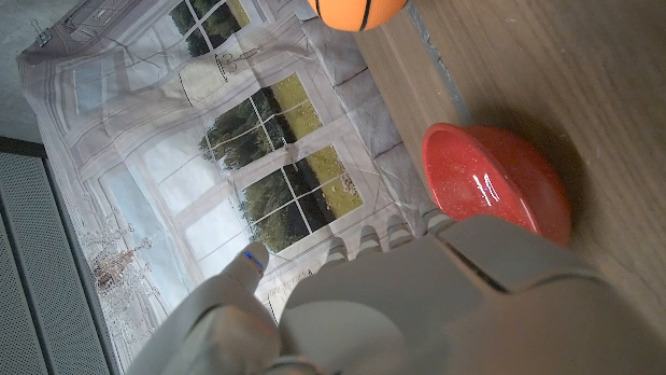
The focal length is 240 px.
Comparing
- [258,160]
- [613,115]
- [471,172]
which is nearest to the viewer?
[613,115]

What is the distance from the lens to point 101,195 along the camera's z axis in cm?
57.5

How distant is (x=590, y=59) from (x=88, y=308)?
1.66 metres

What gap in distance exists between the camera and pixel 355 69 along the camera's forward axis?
22.14 inches

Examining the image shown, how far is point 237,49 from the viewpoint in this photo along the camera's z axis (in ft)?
2.02

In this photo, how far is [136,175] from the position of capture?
22.07 inches

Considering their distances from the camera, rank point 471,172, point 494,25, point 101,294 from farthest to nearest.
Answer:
point 101,294 → point 471,172 → point 494,25

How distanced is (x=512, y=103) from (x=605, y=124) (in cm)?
6.5

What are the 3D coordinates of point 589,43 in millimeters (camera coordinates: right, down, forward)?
(137, -70, 132)

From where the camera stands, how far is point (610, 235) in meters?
0.16

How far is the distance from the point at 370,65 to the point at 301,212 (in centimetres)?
32.1

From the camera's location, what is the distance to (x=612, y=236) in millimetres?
161

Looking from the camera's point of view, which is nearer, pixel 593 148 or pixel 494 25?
pixel 593 148

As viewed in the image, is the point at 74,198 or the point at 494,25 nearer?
the point at 494,25

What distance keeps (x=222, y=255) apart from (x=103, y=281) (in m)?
0.34

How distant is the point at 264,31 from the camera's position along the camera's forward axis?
61.6 centimetres

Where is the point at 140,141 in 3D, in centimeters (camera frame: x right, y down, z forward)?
(-45.1, -9.8, 55.9)

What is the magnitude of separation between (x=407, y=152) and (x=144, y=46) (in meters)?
0.75

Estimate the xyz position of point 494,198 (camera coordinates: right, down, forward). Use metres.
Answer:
(0.167, 0.011, 0.249)

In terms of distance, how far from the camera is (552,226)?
158 millimetres

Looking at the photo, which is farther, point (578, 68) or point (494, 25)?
point (494, 25)

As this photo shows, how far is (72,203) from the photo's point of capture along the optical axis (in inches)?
23.41

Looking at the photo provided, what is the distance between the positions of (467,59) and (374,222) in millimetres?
320
